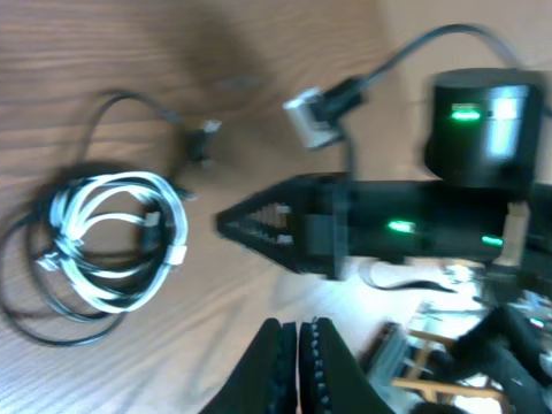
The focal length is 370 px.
**Determine the distance from the point at x=357, y=392 to the point at x=144, y=73. (Unit: mm) No need to be exact. Spell it out.**
three hundred sixty-four millimetres

**Tell me the distance from the viewpoint to the point at x=357, y=392. (Unit: mm) No need to be exact. Spell it out.**
fifty-nine millimetres

**Does the point at x=165, y=283 lie beyond 800 millimetres of the camera?**
no

**What's the camera's distance to the point at x=144, y=73? (Unit: mm) No need to be exact. Spell it out.**
three hundred fifty-eight millimetres

**camera to the point at x=154, y=77 distance pls
(Unit: mm) No need to be exact. Spell it out.**
three hundred sixty-four millimetres

**Does the camera see the point at x=33, y=73 at a greater distance than the point at x=232, y=332?**
no

**What distance is the point at x=158, y=63 from the camera at? (Unit: mm) No need to be exact. Spell it out.**
three hundred seventy millimetres

